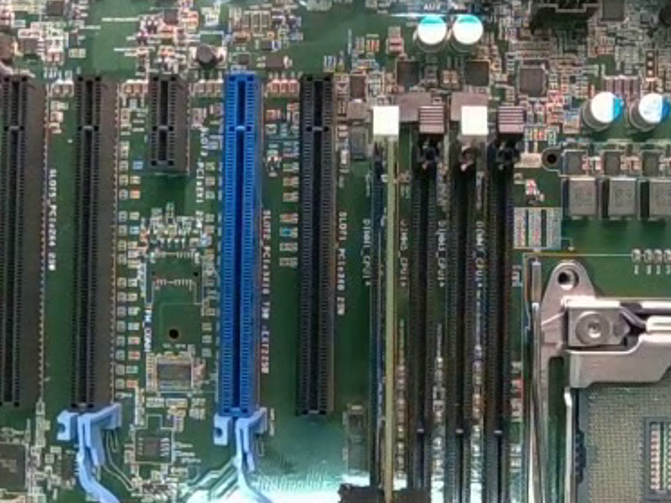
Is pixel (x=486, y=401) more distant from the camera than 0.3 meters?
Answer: nope
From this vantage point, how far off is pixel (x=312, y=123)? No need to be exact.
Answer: 0.19 meters
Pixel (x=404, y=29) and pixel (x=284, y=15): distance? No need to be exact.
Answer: 0.03 meters
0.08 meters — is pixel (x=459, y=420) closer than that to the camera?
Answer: nope
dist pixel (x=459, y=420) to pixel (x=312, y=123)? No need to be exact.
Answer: 0.09 meters
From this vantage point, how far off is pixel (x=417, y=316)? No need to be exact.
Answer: 0.19 meters
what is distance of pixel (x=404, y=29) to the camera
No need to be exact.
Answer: 0.20 meters
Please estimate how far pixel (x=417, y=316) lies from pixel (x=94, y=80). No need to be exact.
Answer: 0.11 meters
